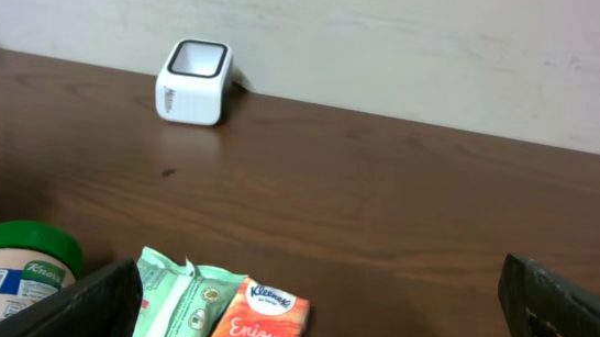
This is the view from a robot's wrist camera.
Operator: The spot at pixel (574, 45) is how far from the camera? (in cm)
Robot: Around 48.3 cm.
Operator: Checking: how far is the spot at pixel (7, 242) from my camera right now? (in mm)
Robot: Around 218 mm.
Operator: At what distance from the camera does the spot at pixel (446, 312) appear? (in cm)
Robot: Around 28.6 cm.
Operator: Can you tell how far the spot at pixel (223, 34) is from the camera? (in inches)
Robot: Around 22.5 in.
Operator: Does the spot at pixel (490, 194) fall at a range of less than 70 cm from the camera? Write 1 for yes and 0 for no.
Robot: 1
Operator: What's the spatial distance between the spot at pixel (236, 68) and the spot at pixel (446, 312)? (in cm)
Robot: Around 47.8 cm.
